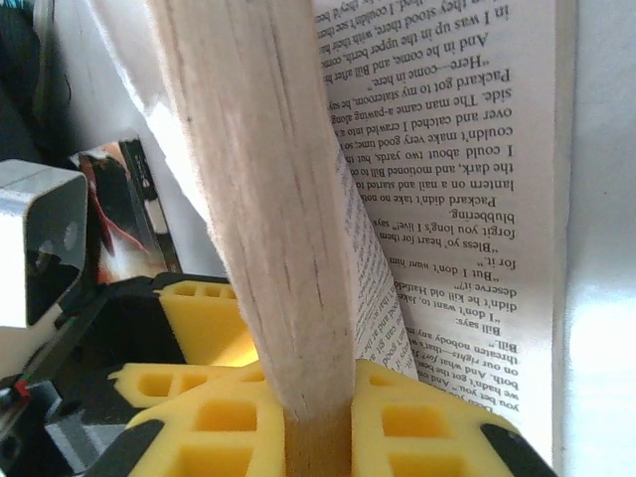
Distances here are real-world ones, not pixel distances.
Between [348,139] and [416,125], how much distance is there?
25 millimetres

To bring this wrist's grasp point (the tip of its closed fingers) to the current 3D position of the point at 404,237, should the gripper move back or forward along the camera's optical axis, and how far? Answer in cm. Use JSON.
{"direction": "forward", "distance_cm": 3.4}

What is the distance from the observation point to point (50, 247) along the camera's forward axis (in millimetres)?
125

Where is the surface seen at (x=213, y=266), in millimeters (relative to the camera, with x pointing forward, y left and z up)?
(220, 57, -17)

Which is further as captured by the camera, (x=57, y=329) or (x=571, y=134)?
(x=57, y=329)

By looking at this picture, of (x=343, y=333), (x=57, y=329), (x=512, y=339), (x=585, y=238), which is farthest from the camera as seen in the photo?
(x=57, y=329)

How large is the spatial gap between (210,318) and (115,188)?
0.125m

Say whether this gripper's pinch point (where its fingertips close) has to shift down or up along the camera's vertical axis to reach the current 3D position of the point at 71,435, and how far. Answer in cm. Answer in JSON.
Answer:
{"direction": "down", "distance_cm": 2.2}

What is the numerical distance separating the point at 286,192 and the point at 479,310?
8.8 centimetres

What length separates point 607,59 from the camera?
0.080 m

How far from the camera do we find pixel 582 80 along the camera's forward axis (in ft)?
0.275

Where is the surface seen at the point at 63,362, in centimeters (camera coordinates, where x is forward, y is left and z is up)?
(12.7, 8.3, -4.1)

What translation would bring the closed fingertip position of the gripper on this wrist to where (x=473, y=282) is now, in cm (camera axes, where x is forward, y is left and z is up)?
(2.3, -4.6, 2.0)

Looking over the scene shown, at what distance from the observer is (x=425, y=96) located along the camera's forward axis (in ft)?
0.354

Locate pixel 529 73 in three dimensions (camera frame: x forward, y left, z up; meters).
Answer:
(0.090, -0.050, 0.038)

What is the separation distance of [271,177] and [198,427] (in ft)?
0.146

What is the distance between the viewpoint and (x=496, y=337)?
118 mm

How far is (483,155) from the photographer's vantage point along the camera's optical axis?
0.103 m

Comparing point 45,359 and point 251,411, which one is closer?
point 251,411

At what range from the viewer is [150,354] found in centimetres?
17.9

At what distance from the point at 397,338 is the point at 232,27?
0.111 m

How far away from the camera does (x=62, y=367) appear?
12.6 centimetres

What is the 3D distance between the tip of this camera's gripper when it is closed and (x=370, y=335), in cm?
2.9

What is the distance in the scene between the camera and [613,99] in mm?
82

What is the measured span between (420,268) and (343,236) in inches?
2.81

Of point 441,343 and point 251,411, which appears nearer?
point 251,411

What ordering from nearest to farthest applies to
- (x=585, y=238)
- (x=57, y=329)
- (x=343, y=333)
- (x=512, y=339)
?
(x=343, y=333) < (x=585, y=238) < (x=512, y=339) < (x=57, y=329)
